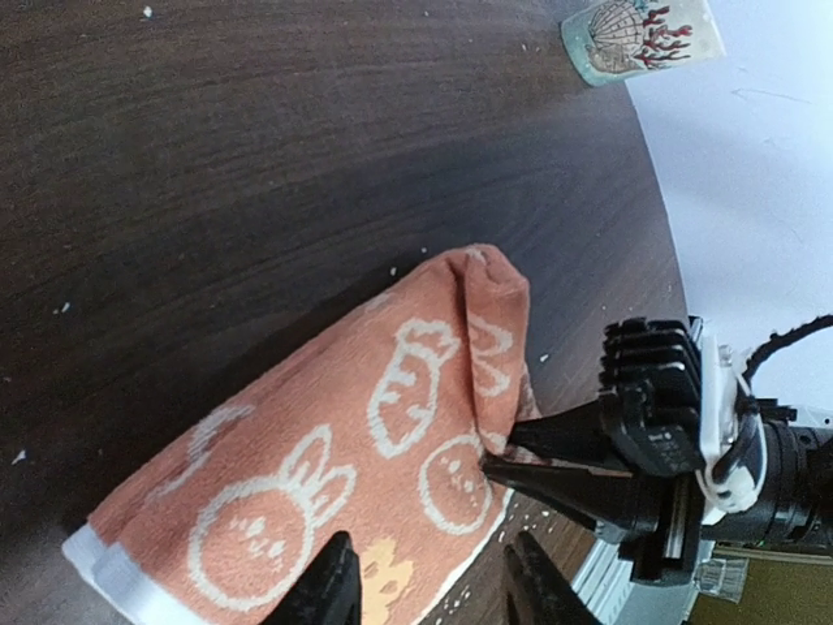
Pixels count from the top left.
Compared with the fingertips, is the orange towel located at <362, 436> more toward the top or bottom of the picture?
top
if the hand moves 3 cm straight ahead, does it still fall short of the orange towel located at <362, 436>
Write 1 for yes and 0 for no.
1
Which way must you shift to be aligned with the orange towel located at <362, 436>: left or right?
left
